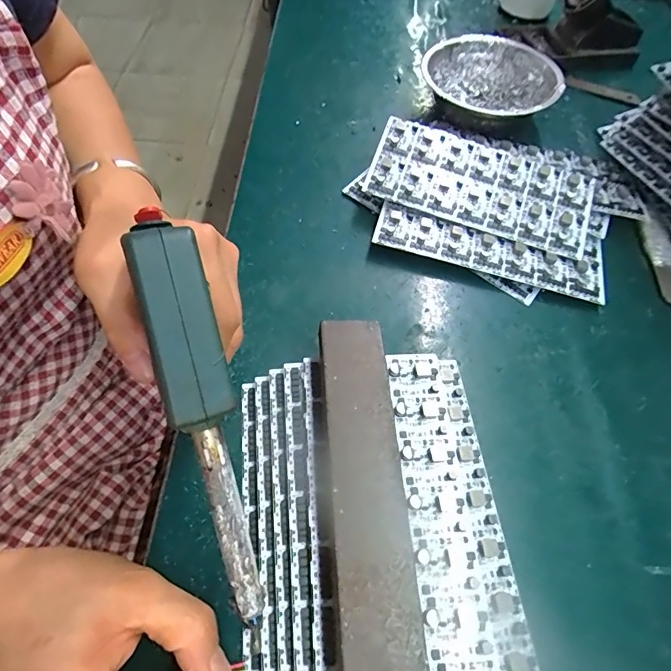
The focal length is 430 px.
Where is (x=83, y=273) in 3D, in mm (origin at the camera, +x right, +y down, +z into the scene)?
(-123, -30, 212)

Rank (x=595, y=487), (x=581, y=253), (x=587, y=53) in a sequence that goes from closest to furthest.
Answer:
(x=595, y=487) < (x=581, y=253) < (x=587, y=53)

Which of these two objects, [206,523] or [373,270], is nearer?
[206,523]

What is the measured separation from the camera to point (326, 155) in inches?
15.40

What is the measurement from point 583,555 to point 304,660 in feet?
0.53

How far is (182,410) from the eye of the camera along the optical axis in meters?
0.17

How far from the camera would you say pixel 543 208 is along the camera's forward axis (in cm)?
34.0

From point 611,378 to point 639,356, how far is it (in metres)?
0.03

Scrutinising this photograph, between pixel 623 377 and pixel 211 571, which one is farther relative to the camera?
pixel 623 377

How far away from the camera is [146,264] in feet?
0.54

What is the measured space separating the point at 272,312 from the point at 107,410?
0.442 ft

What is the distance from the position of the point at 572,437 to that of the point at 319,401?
0.543 ft

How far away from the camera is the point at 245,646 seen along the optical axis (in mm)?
209

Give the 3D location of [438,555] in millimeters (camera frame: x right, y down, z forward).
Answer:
(49, 106, 208)

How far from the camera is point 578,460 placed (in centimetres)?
26.7

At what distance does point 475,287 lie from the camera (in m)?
0.33

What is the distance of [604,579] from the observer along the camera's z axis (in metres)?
0.23

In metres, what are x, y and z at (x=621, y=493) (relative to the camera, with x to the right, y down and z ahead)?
(0.171, 0.095, 0.259)

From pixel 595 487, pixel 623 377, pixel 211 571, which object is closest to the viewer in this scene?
pixel 211 571

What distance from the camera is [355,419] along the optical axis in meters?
0.22

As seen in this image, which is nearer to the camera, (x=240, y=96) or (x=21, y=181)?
(x=21, y=181)

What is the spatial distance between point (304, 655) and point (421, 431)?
117 mm

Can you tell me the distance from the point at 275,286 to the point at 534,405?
7.80 inches
